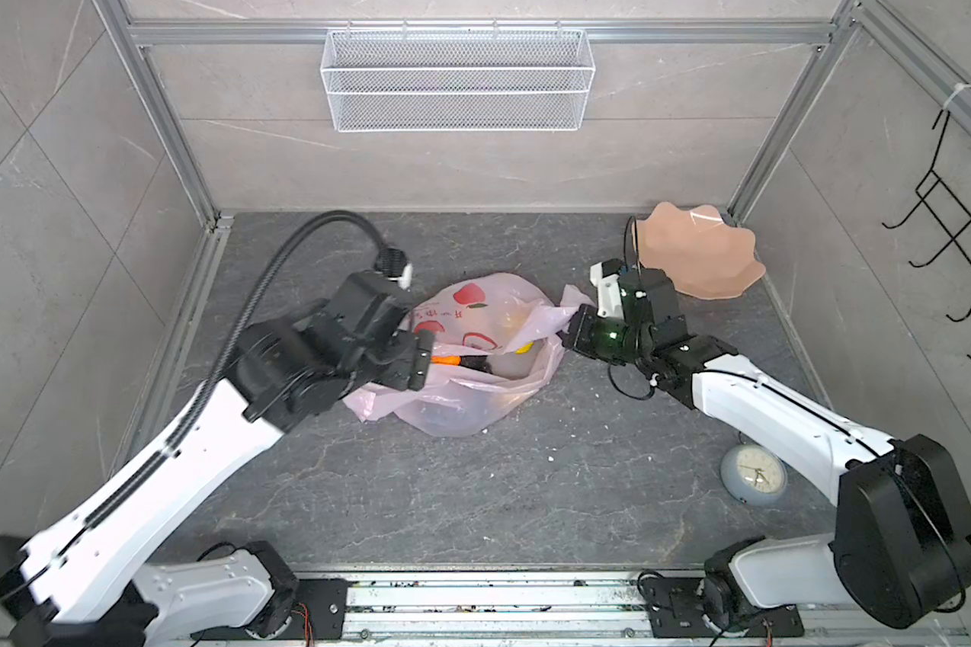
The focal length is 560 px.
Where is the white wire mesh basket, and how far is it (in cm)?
(530, 89), 95.1 cm
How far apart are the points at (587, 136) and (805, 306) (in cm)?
53.6
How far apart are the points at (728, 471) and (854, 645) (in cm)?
24.1
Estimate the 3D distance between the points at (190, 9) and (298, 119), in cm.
24.9
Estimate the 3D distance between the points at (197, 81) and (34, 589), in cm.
86.3
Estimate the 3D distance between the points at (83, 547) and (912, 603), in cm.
60.6
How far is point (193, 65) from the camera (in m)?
0.990
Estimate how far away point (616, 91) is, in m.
1.043
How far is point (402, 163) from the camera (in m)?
1.168
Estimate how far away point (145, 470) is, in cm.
40.8
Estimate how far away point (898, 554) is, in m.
0.422
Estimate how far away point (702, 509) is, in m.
0.838
